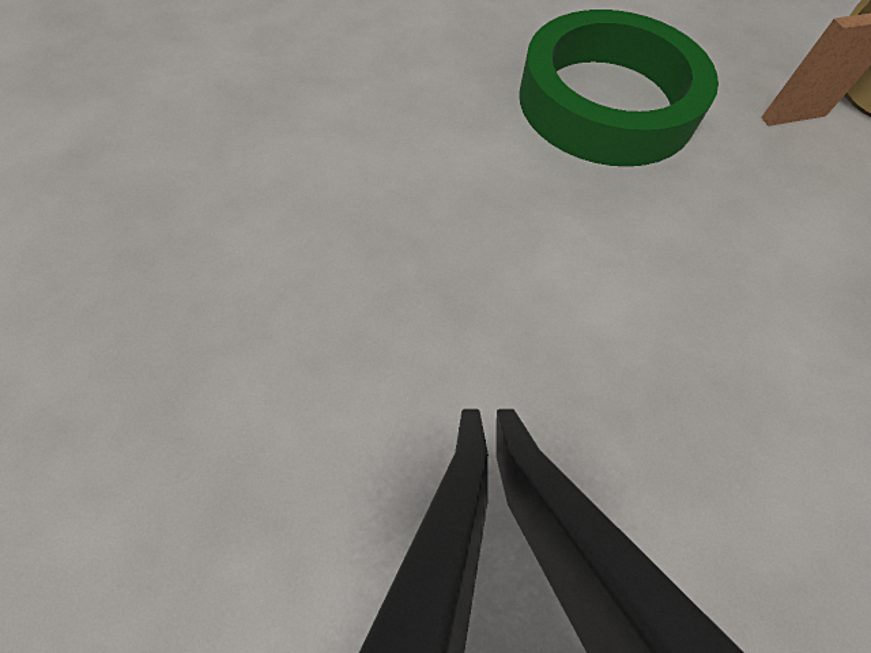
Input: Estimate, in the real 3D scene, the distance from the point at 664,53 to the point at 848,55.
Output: 0.087 m.
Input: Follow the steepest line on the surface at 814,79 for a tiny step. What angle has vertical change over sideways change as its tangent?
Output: 90 degrees.
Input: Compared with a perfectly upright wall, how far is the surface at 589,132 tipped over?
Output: 0 degrees.
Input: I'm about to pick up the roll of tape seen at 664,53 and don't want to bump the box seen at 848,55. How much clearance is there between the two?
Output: 0.038 m.
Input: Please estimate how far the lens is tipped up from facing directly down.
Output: 28 degrees.
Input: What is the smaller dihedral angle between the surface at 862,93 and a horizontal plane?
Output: 90 degrees.
